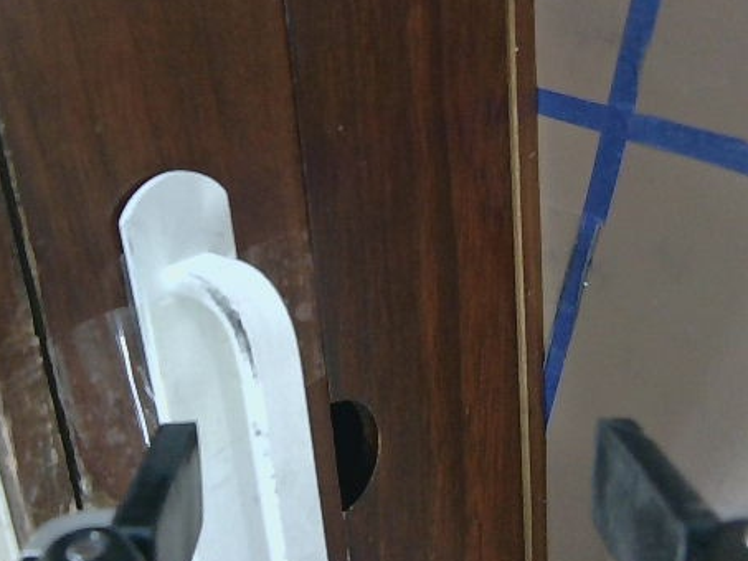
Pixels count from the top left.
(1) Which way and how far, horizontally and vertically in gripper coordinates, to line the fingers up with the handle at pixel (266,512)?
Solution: left: 0.029 meters, down: 0.025 meters
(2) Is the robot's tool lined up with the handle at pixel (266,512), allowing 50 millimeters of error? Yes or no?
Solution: yes
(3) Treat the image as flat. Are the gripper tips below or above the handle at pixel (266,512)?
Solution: above
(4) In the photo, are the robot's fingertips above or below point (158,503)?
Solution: above
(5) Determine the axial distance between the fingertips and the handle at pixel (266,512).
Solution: 0.014 meters
